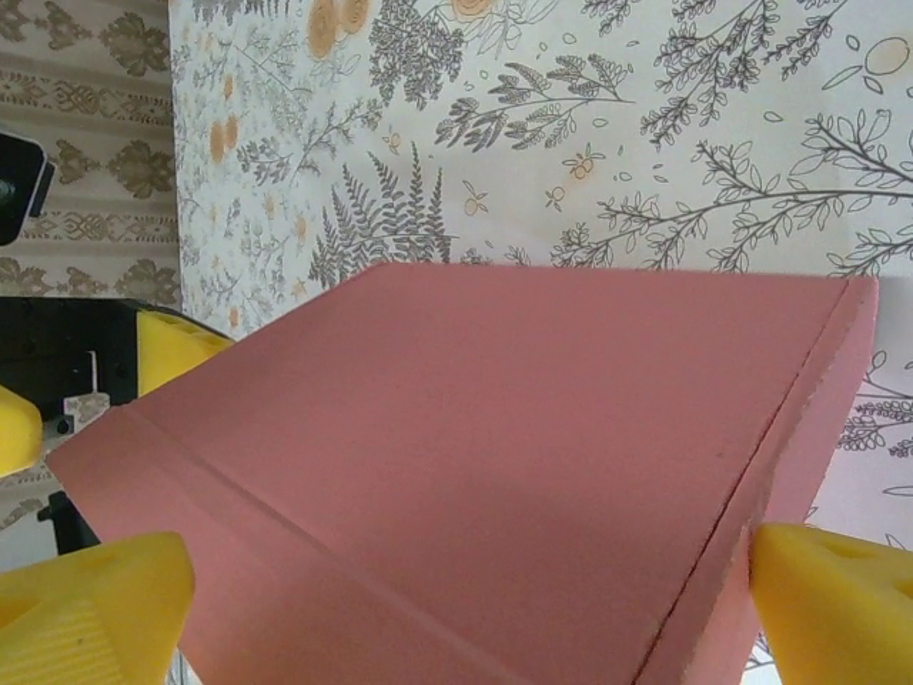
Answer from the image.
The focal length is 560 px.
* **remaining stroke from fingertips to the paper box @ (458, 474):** 2 centimetres
